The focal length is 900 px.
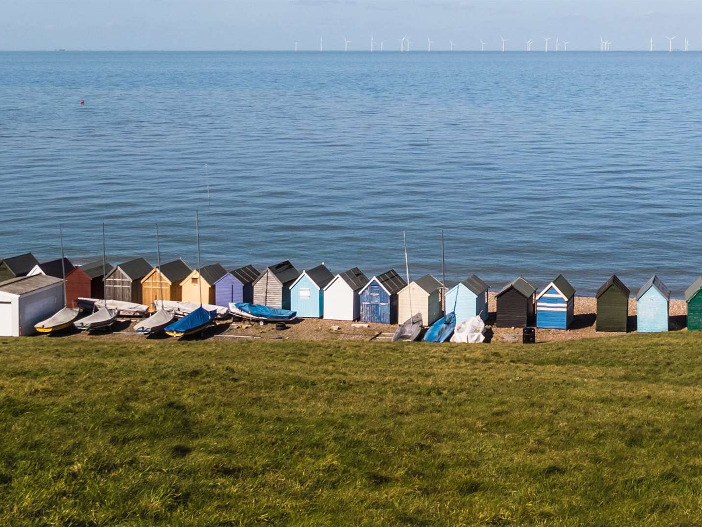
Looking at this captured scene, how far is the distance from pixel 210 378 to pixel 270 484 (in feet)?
25.5

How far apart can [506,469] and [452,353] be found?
1460cm

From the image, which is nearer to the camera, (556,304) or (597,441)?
(597,441)

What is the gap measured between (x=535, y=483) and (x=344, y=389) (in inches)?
301

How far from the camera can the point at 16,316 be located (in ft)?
125

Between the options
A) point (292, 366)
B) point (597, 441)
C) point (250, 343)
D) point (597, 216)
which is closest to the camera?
point (597, 441)

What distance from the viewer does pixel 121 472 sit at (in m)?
16.2

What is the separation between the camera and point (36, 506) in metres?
14.4

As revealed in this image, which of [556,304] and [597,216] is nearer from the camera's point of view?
[556,304]

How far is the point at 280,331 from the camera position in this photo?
1558 inches

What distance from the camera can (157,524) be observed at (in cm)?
1431

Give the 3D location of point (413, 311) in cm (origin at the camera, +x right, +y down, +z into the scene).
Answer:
(282, 216, 4048)

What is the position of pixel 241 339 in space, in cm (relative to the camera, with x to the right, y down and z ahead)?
(-455, 316, 3767)

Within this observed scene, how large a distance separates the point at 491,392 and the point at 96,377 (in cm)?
1018

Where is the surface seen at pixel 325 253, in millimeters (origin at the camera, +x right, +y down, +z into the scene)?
(-1727, -709, 61116)

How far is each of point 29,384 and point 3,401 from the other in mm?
1601

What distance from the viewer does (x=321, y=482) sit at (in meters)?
16.4

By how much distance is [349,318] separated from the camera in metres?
41.5

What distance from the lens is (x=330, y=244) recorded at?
6349 centimetres

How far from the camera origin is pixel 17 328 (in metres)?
38.2

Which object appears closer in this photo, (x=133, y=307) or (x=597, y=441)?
(x=597, y=441)

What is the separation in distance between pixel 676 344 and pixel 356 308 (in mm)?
14718

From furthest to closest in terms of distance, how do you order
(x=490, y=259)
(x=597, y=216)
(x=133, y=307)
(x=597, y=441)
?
1. (x=597, y=216)
2. (x=490, y=259)
3. (x=133, y=307)
4. (x=597, y=441)
